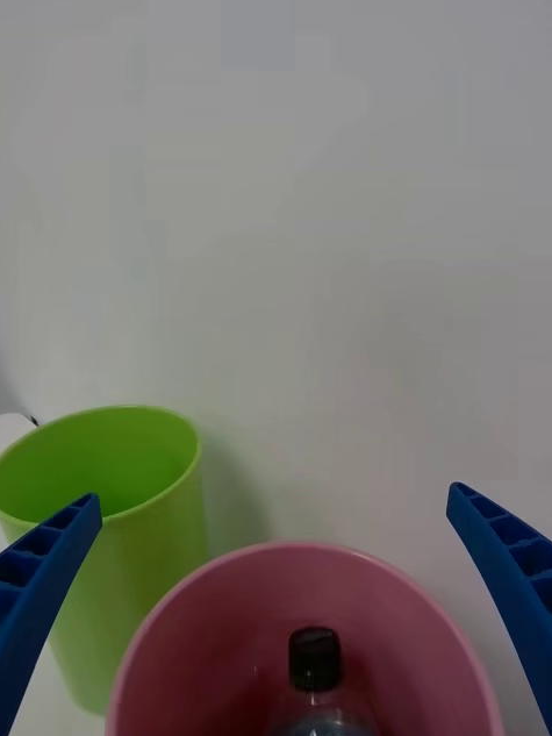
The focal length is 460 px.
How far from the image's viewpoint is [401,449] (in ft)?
0.974

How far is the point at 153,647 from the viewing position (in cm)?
22.9

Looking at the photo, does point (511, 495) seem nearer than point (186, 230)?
Yes

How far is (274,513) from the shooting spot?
1.365 feet

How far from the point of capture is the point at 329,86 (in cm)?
24.8

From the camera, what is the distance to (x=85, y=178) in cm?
44.3

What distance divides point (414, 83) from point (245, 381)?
0.779 ft

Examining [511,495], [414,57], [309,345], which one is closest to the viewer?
[414,57]

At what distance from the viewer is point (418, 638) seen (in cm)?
24.0

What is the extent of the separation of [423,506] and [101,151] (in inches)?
15.73

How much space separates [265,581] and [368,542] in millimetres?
105

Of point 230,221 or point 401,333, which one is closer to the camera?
point 401,333

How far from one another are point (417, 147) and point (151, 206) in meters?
0.238

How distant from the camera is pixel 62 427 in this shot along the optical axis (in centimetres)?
41.8

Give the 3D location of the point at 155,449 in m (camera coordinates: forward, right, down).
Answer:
(0.440, -0.117, 0.079)

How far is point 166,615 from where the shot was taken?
9.30 inches

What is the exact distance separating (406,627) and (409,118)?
0.268 m

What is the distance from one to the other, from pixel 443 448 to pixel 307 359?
108mm

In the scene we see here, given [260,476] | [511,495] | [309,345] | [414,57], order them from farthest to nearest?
[260,476], [309,345], [511,495], [414,57]

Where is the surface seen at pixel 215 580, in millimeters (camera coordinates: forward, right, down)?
(261, -35, 123)

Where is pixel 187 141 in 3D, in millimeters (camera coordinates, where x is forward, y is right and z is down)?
(333, -64, -166)

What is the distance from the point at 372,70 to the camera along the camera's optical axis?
0.758 feet
